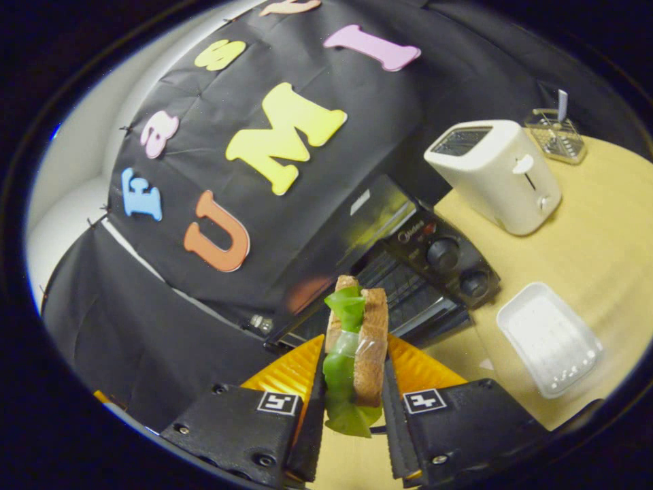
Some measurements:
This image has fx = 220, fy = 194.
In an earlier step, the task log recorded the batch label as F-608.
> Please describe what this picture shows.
A gripper holds a sandwich with green filling in front of a black toaster oven, with a white toaster and a white tray on a light wooden surface and colorful letters on a black cloth.
> Of the two, the white toaster at x=495, y=173 and point x=380, y=165, which is closest to the camera?
The white toaster at x=495, y=173 is nearer the lens.
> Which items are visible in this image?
Sandwich, toaster, toaster oven, tray, grater-like object, foam letters, gripper
> Give me the depth of point x=393, y=151. I need it in centimetres.
It's about 53.8cm away.
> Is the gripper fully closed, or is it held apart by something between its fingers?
Held apart by an object
> From this vantage point, how far off is point x=414, y=102? I need it in centimetres.
44.8cm.
> Does the gap between the lens and point x=447, y=114 exceed 20cm? Reply YES or NO.
YES
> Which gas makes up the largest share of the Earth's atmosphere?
Nitrogen makes up the largest share of the Earth's atmosphere.
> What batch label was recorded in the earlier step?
The recorded batch label was F-608.
